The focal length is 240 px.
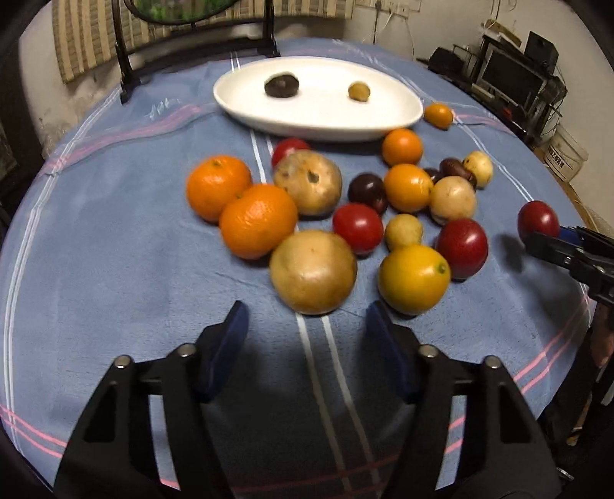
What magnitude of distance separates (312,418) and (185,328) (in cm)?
8.1

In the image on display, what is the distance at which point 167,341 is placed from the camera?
0.347 feet

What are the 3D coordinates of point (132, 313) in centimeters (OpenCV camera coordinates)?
(-10.7, 4.3, 11.1)

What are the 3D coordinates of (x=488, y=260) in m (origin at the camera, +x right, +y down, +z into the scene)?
(0.147, 0.013, 0.149)

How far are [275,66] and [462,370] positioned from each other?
0.406 m

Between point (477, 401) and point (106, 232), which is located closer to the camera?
point (477, 401)

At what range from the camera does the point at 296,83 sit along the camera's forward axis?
247mm

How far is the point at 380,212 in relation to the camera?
0.151m

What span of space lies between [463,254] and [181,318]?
0.550 ft

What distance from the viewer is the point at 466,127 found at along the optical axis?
0.275 m

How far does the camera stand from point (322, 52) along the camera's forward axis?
427 mm

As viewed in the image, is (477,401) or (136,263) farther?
(136,263)

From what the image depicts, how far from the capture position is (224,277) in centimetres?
13.0

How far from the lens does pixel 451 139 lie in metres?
0.250

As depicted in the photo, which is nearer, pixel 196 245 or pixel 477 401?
pixel 477 401

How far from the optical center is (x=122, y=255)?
0.431 ft

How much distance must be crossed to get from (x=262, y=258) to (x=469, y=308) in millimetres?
140

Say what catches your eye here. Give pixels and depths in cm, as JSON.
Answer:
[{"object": "tan round fruit", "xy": [313, 271], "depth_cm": 10.7}]
